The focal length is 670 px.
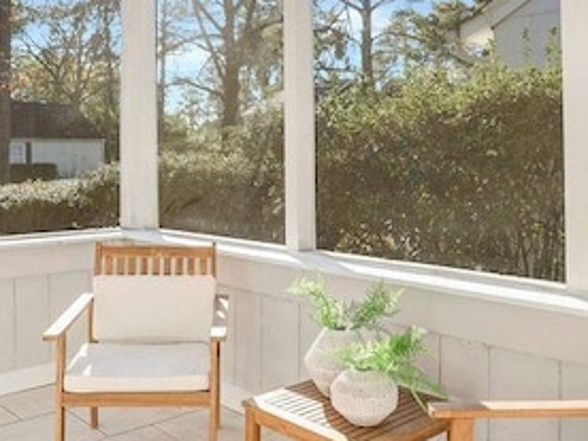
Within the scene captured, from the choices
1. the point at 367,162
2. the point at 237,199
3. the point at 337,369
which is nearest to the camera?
the point at 337,369

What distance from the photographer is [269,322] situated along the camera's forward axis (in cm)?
326

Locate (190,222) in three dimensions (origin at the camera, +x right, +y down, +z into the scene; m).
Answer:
(-0.61, 0.00, 3.91)

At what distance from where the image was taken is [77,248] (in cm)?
385

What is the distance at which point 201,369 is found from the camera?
2683 millimetres

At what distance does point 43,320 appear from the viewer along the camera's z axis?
3765 mm

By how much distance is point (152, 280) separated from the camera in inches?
122

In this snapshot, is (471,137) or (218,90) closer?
(471,137)

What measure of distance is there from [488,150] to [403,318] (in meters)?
0.73

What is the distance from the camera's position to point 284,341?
3.19 m

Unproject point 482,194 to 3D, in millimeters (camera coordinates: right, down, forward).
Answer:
(708, -103, 2569)

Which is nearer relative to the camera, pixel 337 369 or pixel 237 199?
pixel 337 369

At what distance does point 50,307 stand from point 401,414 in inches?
89.1

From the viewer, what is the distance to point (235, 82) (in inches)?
141

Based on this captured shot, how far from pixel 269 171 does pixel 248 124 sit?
0.97ft

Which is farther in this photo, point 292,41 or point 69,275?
point 69,275

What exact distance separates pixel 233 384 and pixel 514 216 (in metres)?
1.74

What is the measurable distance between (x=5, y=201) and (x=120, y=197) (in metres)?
0.70

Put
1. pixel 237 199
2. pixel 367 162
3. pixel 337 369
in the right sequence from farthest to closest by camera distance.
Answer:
pixel 237 199 → pixel 367 162 → pixel 337 369

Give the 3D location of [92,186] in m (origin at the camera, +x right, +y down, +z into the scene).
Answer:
(-1.24, -0.22, 4.05)

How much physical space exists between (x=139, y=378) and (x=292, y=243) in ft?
3.27

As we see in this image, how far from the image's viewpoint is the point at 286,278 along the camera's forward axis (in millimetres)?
3120

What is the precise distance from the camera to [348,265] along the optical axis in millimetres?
2966
